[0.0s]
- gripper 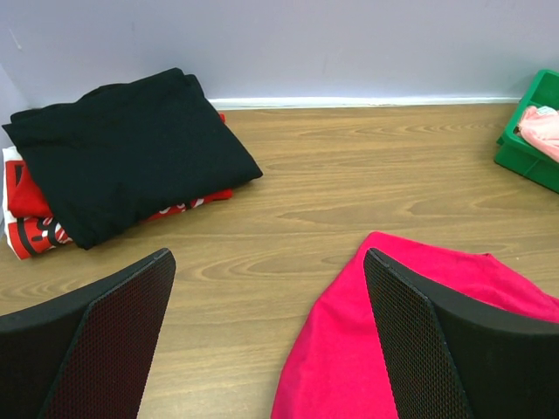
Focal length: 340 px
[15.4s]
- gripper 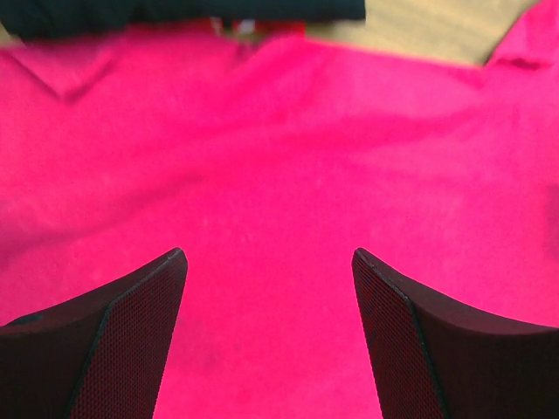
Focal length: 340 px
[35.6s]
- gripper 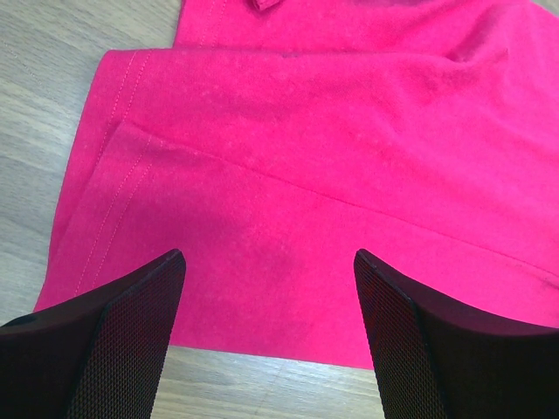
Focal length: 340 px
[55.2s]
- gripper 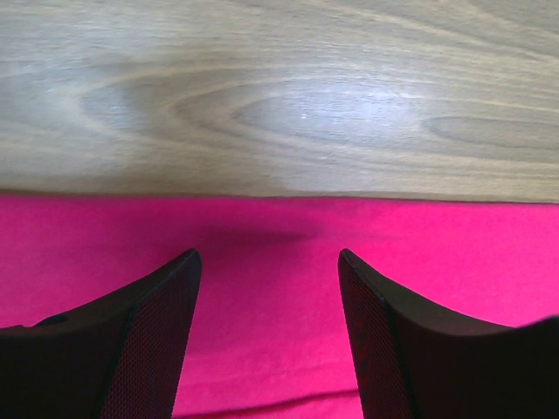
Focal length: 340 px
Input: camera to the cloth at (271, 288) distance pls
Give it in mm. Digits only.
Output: 171
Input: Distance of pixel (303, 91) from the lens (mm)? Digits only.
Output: 148
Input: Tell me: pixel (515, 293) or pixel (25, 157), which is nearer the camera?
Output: pixel (25, 157)
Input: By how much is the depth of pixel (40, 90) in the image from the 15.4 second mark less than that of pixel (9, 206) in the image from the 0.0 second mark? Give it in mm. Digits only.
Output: 173
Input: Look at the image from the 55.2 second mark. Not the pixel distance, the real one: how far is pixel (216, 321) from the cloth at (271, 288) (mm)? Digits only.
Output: 31
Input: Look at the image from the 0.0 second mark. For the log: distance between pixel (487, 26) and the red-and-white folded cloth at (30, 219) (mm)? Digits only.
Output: 731
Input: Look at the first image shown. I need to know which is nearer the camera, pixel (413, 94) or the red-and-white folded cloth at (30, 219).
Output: red-and-white folded cloth at (30, 219)
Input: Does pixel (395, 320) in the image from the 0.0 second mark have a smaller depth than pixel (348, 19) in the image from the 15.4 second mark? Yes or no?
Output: yes
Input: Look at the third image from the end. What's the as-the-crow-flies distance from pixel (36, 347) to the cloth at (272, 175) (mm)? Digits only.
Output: 219
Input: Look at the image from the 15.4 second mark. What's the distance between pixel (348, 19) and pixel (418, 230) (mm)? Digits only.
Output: 187
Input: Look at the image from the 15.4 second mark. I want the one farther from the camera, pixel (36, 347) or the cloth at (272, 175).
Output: cloth at (272, 175)
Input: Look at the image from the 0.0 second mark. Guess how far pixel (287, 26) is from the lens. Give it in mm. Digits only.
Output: 531
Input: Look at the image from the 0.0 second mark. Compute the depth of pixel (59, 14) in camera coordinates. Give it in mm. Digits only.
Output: 486
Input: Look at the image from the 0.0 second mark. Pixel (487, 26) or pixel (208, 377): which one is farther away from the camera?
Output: pixel (487, 26)
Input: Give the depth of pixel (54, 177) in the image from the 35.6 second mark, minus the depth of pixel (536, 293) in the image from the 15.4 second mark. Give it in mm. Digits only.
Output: -159
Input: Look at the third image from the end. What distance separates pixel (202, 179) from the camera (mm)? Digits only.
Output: 253
